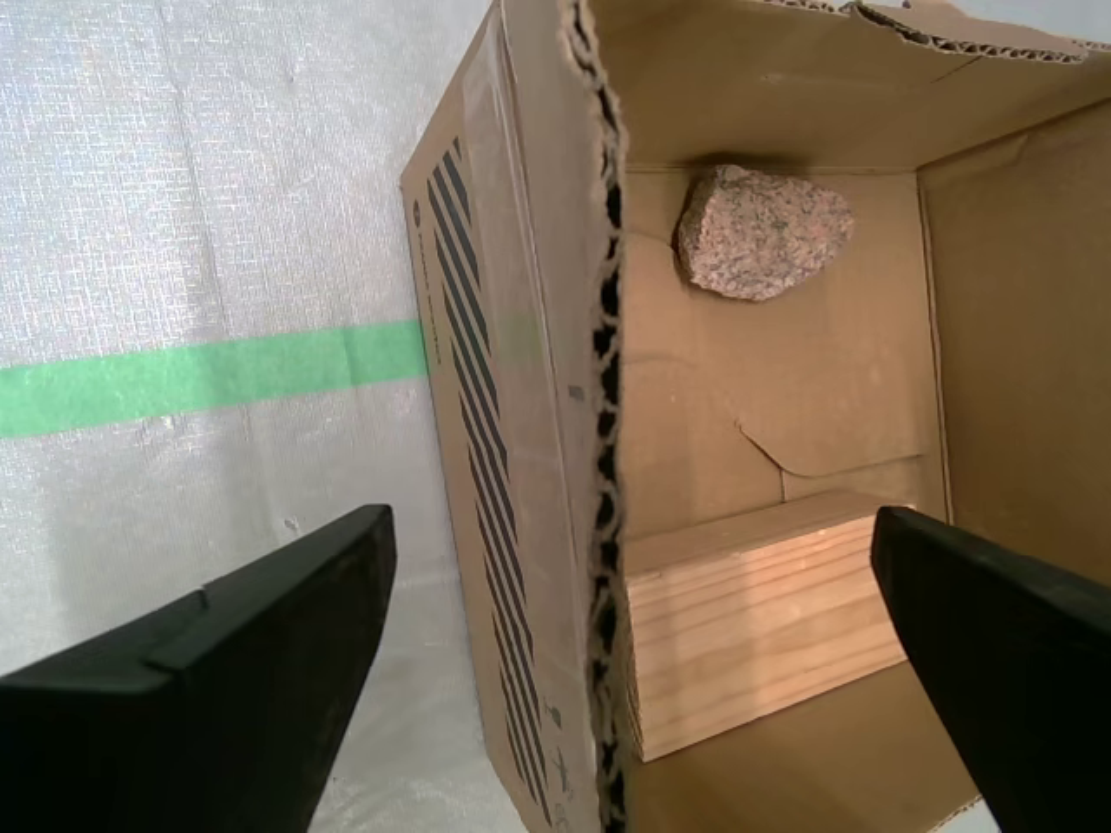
Input: If you stood in front of the camera looking at it, would the wooden block at 757,615 be on your right?
Output: no
Input: If a grasp were aimed at the exact centre of this view, on which side of the gripper would the rock at 757,233 be, left or right?
Output: right
